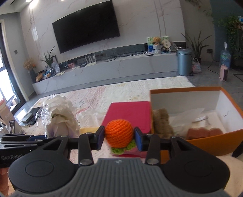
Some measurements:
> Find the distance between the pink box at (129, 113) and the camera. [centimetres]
About 28.6cm.
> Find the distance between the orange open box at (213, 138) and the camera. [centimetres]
About 16.7cm.
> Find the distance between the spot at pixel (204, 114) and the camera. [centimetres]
About 35.1cm.
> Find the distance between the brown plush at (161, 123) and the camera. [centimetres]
About 26.4cm.
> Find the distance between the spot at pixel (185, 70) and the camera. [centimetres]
About 147.1cm.
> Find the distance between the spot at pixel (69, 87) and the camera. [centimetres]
About 203.0cm.
